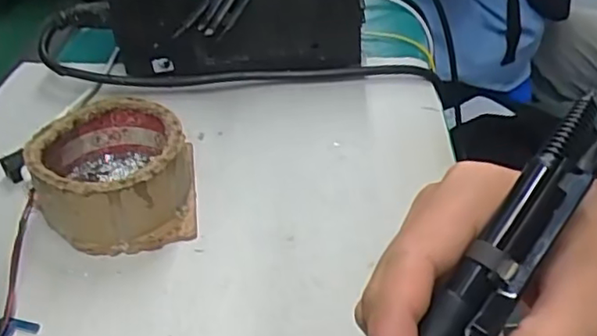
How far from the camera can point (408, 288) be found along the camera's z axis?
0.652ft

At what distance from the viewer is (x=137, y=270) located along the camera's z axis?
32.6cm

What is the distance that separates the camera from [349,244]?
337 millimetres

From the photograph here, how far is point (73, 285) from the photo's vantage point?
1.047ft

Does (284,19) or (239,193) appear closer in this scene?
(239,193)

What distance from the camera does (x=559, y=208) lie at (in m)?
0.21

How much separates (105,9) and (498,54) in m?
0.67

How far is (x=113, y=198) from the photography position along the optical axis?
31.6cm

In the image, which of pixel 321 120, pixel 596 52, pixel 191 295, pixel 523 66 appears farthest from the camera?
pixel 596 52

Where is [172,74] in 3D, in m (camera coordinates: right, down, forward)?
(-0.095, -0.070, 0.464)

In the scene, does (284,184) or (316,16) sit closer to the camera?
(284,184)

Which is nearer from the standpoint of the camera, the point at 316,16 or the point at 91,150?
the point at 91,150

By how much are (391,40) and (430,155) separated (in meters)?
0.15

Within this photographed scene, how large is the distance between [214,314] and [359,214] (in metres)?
0.10

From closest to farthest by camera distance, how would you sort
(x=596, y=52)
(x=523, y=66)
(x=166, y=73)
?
(x=166, y=73), (x=523, y=66), (x=596, y=52)

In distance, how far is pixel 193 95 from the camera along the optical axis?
447mm

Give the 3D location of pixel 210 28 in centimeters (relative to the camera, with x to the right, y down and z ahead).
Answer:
(-6.2, -9.8, 43.4)

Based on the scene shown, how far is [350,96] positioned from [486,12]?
552 mm

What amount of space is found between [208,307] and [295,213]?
0.251 ft

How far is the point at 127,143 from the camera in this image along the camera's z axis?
39.2cm

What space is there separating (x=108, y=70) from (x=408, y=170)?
25.9 cm

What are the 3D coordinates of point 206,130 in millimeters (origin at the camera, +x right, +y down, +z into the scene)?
(-62, -25, 418)

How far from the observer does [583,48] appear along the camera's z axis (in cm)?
116.0
